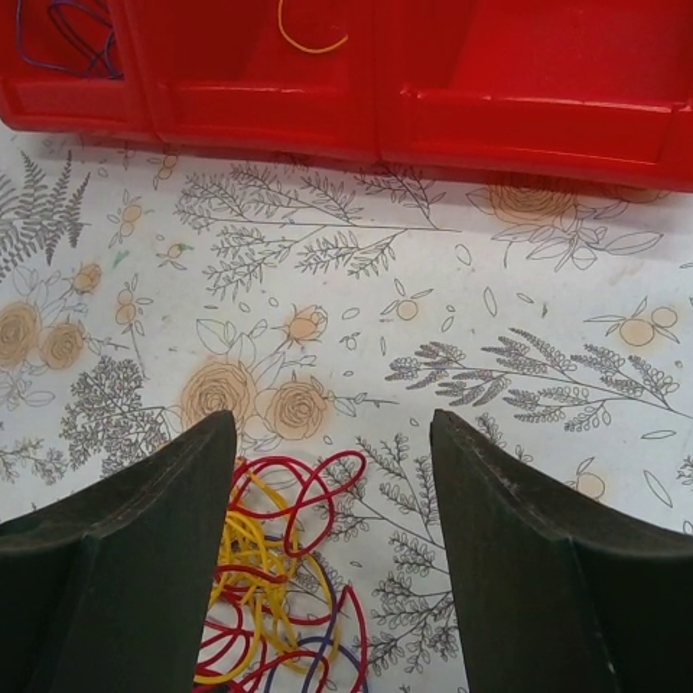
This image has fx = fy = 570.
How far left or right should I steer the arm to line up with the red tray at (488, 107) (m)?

Right 0.057 m

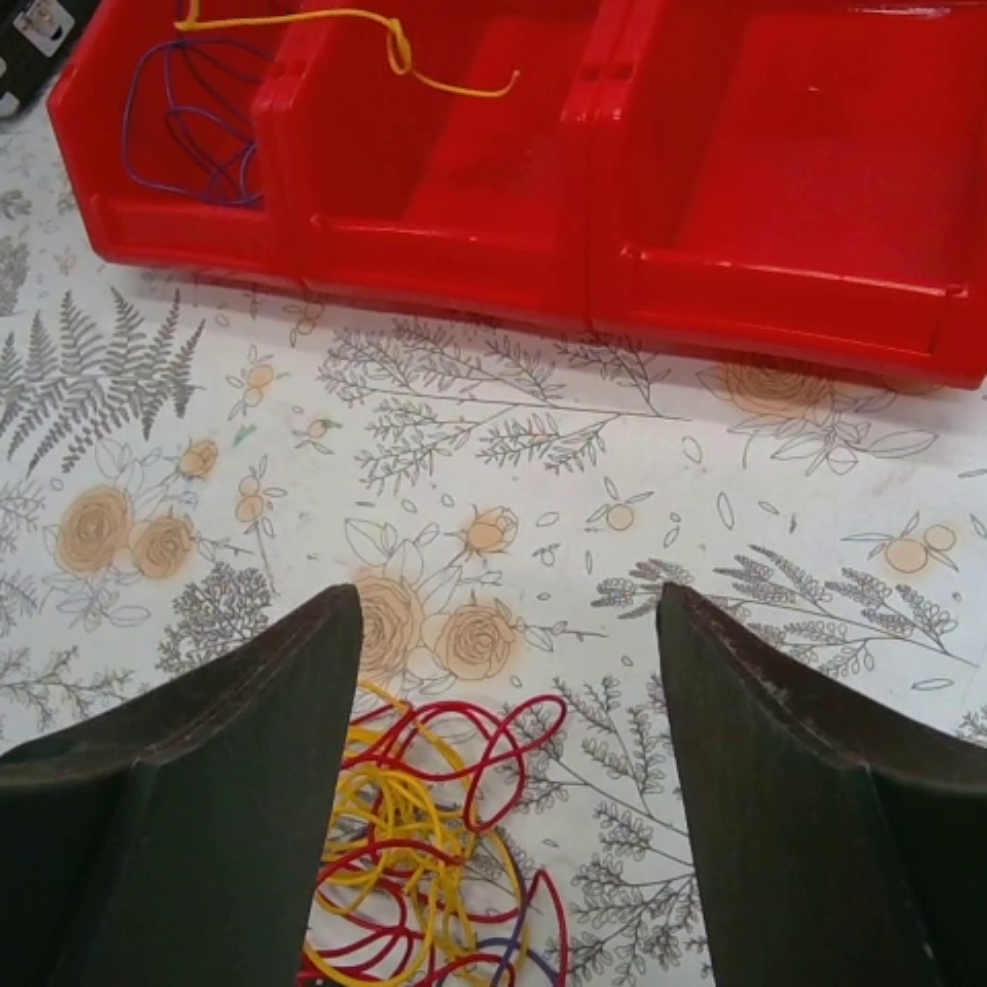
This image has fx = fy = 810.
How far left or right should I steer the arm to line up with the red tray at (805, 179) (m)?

Right 0.106 m

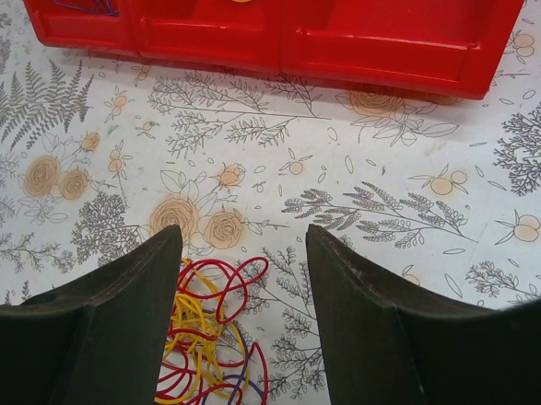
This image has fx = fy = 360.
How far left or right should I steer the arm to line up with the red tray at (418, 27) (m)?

Right 0.118 m

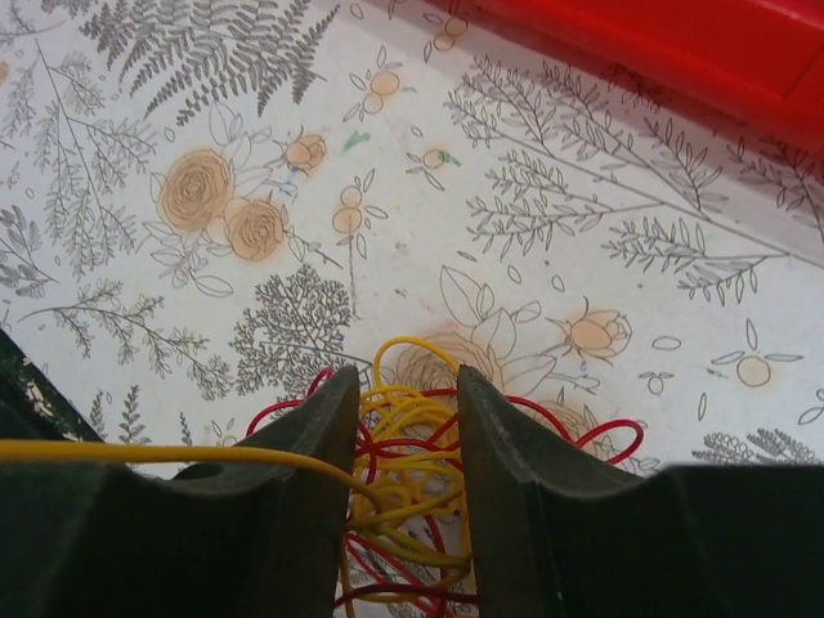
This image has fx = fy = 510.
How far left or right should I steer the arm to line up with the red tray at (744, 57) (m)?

Right 0.091 m

